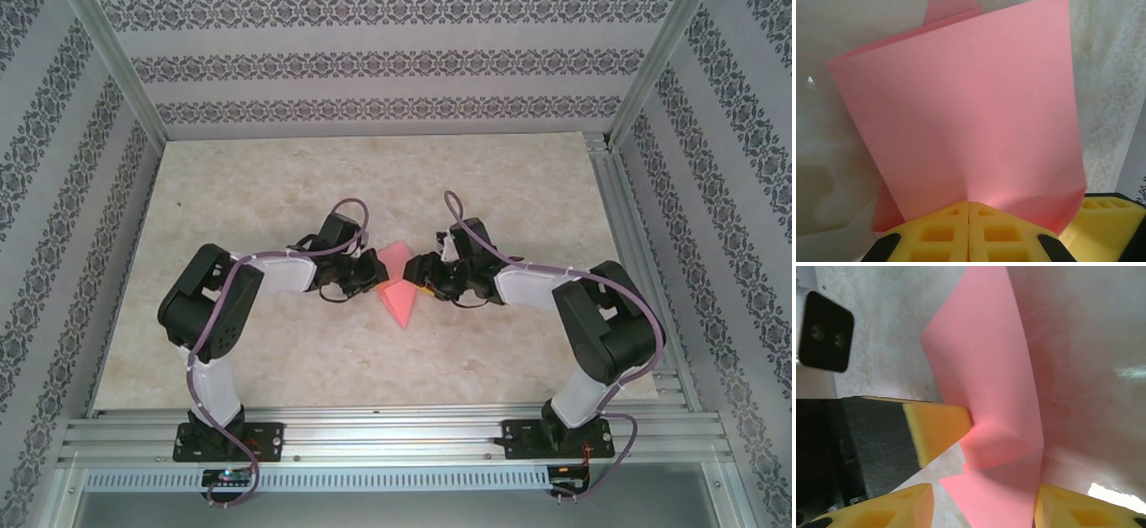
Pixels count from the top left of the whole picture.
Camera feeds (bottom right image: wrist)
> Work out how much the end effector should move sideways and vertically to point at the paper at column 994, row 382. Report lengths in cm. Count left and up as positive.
[-0.7, +2.6]
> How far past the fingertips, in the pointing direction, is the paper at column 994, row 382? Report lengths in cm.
6.2
